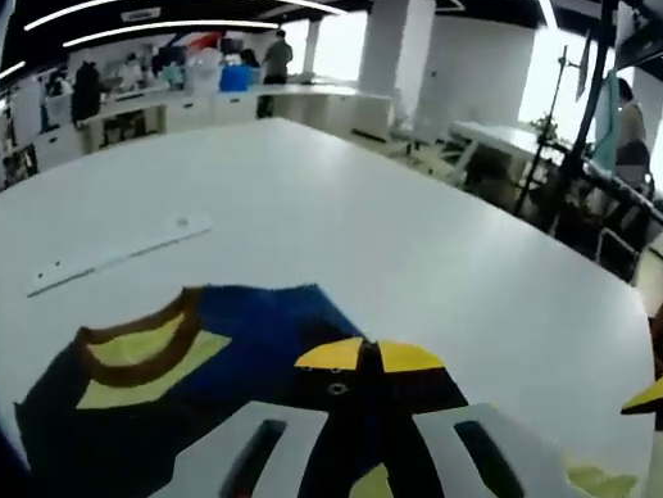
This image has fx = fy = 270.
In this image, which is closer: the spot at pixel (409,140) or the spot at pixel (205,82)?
the spot at pixel (205,82)
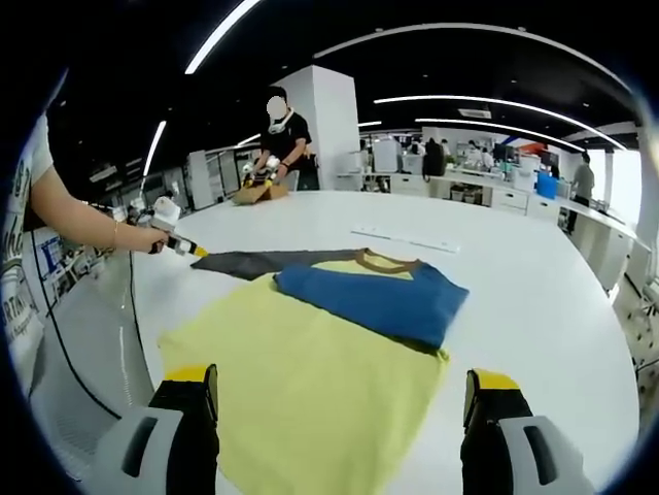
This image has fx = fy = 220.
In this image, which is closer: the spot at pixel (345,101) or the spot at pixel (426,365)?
the spot at pixel (426,365)
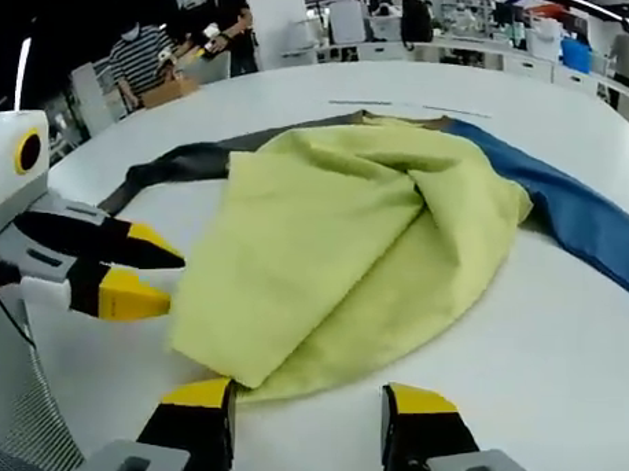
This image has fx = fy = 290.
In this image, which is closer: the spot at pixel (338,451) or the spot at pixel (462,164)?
the spot at pixel (338,451)
